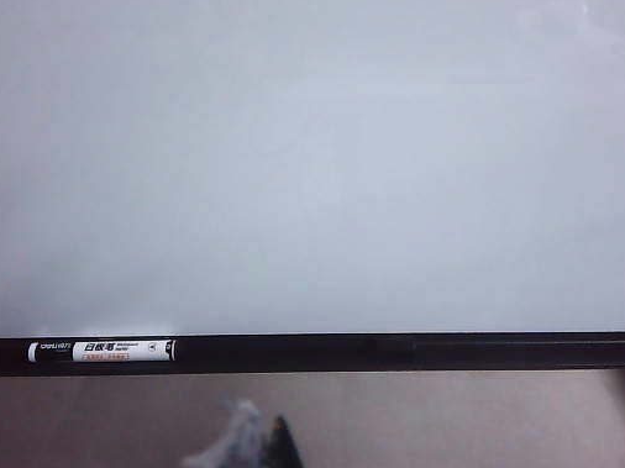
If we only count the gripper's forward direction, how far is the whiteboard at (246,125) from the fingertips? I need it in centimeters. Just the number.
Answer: 29.5
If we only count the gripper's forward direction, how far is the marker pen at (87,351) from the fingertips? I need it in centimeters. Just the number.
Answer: 25.0
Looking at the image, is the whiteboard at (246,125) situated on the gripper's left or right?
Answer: left
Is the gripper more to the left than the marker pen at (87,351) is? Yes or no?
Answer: No.
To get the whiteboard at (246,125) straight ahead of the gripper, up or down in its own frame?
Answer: down
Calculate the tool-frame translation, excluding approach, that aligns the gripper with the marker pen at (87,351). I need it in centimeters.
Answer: left: 16.5; down: 21.2
